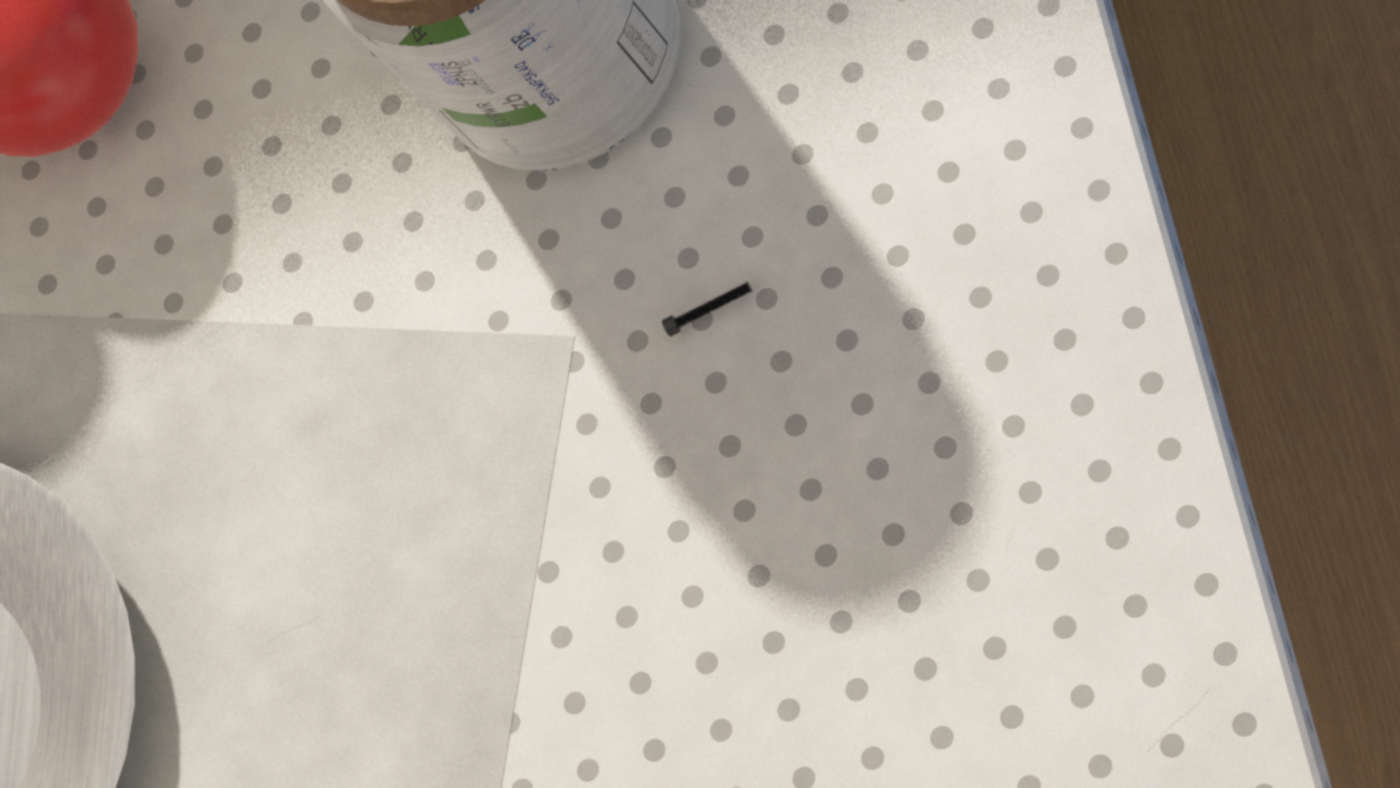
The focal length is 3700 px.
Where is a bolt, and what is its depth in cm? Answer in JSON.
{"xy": [704, 309], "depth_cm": 117.7}
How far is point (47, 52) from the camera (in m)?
1.22
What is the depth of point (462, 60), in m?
1.13
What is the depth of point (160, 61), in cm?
127.9
